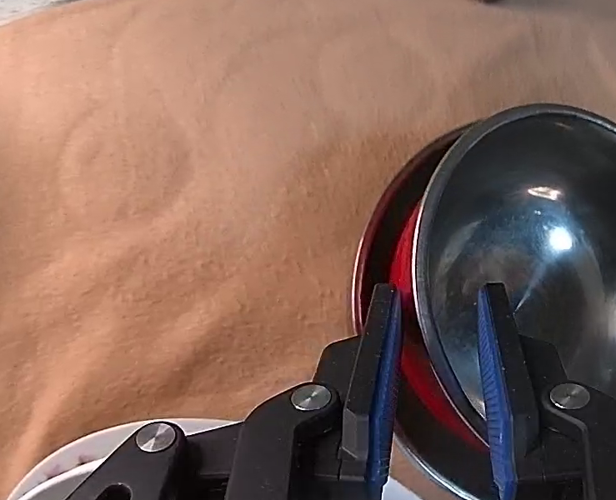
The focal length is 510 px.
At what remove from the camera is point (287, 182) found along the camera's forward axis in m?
0.23

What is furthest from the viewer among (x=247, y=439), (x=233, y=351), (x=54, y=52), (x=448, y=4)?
(x=448, y=4)

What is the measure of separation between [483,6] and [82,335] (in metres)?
0.28

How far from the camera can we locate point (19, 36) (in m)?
0.24

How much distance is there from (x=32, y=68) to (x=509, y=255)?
0.802ft

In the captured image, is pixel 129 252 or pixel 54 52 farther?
pixel 54 52

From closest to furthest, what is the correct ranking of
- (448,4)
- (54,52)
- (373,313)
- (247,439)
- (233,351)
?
(247,439)
(373,313)
(233,351)
(54,52)
(448,4)

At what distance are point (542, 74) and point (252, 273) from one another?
0.20 m

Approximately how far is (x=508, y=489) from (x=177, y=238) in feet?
0.56

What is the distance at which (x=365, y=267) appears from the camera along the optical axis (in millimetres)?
139

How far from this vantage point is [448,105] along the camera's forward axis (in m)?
0.25

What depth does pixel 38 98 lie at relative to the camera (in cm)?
22.6

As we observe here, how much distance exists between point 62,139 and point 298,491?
0.685 ft

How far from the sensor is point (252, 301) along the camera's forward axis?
0.682ft

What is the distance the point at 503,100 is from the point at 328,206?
0.381 feet

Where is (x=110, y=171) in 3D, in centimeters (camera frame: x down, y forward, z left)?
(-3.2, 21.9, 9.1)

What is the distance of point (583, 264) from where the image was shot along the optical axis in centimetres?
15.4

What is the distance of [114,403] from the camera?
18.9 cm

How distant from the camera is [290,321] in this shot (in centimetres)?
20.7

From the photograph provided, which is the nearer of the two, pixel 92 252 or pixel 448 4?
pixel 92 252

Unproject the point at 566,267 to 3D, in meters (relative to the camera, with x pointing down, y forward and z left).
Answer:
(0.008, 0.154, -0.084)

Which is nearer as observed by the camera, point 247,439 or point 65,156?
point 247,439

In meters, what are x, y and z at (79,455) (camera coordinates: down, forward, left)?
(0.072, 0.156, 0.083)
